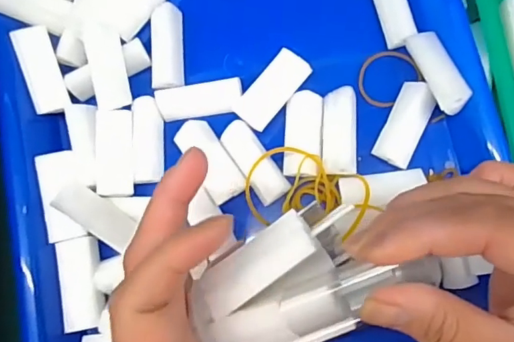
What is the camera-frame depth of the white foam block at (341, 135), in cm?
26.2
